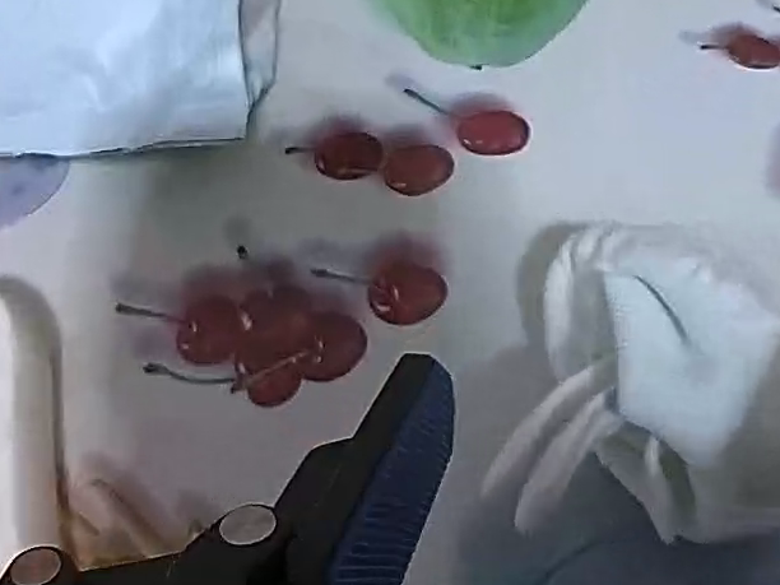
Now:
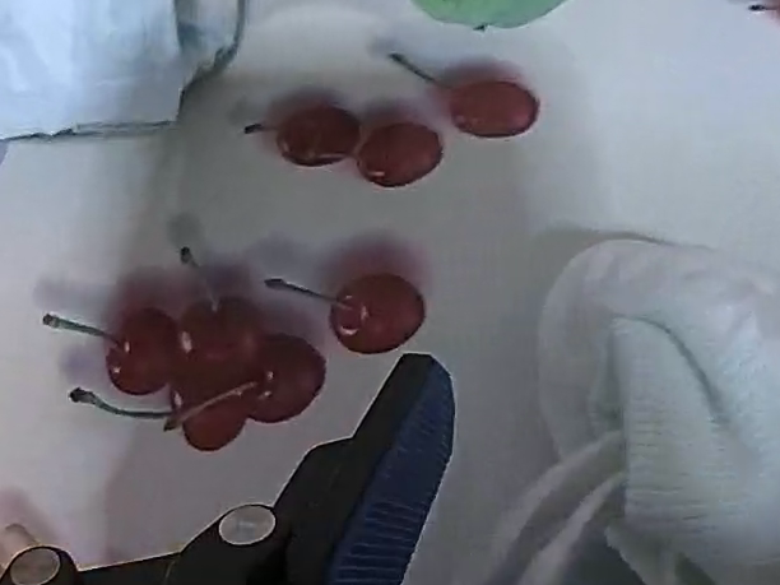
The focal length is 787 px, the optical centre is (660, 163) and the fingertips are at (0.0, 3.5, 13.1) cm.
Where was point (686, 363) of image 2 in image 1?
[659, 303]
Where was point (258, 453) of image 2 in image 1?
[312, 406]
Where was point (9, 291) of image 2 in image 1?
[81, 285]
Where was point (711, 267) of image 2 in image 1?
[675, 236]
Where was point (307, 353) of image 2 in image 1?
[351, 326]
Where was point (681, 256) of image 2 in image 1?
[651, 232]
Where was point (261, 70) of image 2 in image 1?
[294, 101]
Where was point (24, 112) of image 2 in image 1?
[105, 131]
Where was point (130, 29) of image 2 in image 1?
[200, 64]
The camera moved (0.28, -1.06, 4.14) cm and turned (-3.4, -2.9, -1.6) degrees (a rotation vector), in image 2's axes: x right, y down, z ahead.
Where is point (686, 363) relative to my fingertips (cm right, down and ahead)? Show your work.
Match in image 1: (659, 303)
Lens distortion: small
Without the rotation = (659, 303) rotated by (3.4, 2.9, 1.6) degrees = (695, 256)
Disparity in y = 256 - 363 = -107 px
Pixels from centre = 256 - 163 = 93 px
Depth = (focal length · move down - pixels from centre · move ahead) / disparity = (787 · (-1.06) - 93 · 4.14) / (-107) = (-834.22 - 385.02) / (-107) = -1219.24 / (-107) = 11.4 cm
Right of the camera = (x - centre x) · depth / focal length = (686 - 660) · 11.4 / 787 = 0.4 cm
Down from the camera = (y - centre y) · depth / focal length = (363 - 163) · 11.4 / 787 = 2.9 cm
From the fingertips = (right, down, depth) - fingertips = (0.4, 2.9, 11.4) - (0.0, 3.5, 13.1) = (0.4, -0.6, -1.7) cm
Between the fingers? yes
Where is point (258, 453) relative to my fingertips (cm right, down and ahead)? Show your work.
Match in image 1: (312, 406)
Lens distortion: too large to triangulate
Depth ≈ 12.5 cm
Right of the camera ≈ -7.4 cm
Down from the camera ≈ 5.4 cm
From the fingertips = (right, down, depth) - fingertips = (-7.4, 5.4, 12.5) - (0.0, 3.5, 13.1) = (-7.4, 1.9, -0.6) cm
Between the fingers? no
